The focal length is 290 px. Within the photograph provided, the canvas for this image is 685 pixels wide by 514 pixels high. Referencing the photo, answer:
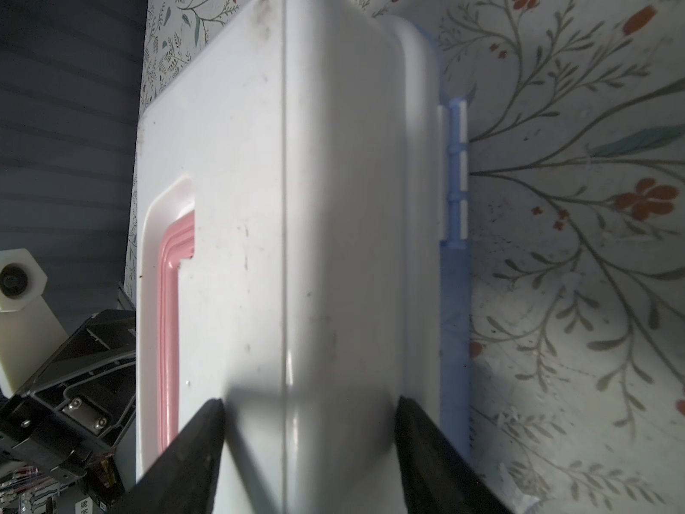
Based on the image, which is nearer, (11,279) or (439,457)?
(439,457)

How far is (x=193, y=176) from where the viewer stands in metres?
0.10

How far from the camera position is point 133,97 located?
0.54m

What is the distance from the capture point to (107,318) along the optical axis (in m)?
0.21

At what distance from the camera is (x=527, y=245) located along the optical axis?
0.498 feet

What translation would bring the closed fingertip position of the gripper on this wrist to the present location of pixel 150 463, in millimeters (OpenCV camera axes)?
(-82, 46, 39)

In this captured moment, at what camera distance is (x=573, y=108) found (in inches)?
5.54

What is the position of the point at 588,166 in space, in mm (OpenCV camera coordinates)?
(107, -37, 138)

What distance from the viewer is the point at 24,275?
6.72 inches

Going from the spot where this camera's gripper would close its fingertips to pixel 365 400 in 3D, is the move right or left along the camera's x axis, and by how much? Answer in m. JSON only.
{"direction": "right", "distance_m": 0.018}

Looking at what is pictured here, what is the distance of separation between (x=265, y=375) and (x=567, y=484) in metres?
0.15

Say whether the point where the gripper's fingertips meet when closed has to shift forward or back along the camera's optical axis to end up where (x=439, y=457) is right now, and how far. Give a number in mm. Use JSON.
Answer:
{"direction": "back", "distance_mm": 23}

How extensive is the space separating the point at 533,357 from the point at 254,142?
15.6cm

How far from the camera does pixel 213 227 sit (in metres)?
0.09

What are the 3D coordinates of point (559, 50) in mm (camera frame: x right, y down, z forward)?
(100, -90, 144)

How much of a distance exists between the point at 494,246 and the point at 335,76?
0.412 ft

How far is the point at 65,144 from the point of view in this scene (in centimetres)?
48.1

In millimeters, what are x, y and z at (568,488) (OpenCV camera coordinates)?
(101, 98, 144)

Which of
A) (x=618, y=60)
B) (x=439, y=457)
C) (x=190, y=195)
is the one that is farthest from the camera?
(x=618, y=60)

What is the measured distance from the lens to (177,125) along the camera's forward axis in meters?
0.11

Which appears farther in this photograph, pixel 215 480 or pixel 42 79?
pixel 42 79

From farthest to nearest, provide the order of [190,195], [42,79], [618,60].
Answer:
[42,79] > [618,60] > [190,195]

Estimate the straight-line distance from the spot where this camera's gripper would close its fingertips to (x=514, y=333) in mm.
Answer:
115

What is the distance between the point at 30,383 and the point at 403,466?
0.744 feet

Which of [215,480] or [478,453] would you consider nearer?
[215,480]

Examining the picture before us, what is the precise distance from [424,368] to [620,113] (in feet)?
0.43

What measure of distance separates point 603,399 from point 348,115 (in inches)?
6.10
